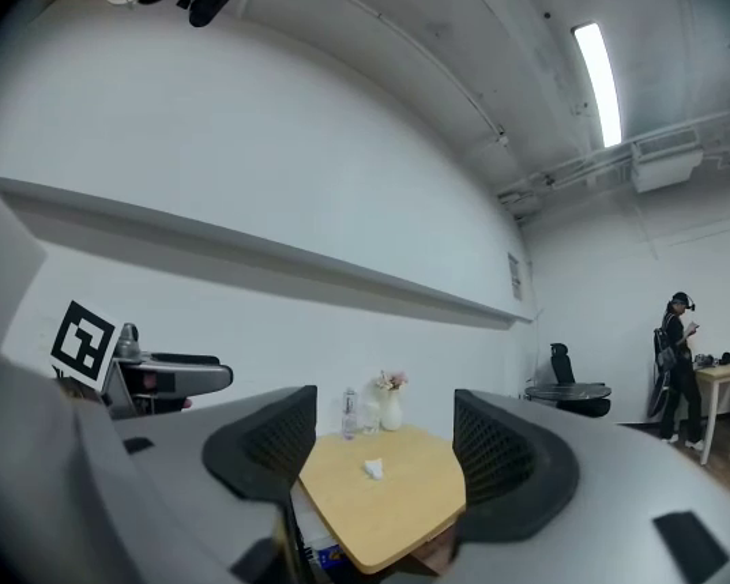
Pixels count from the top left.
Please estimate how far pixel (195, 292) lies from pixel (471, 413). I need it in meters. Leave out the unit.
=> 0.895
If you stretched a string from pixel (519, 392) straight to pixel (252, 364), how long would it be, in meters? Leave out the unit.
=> 2.895
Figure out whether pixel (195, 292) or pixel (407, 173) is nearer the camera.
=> pixel (195, 292)
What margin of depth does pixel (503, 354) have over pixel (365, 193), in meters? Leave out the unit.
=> 0.918
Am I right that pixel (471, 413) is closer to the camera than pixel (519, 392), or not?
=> yes
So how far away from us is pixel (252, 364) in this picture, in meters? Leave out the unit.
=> 0.723
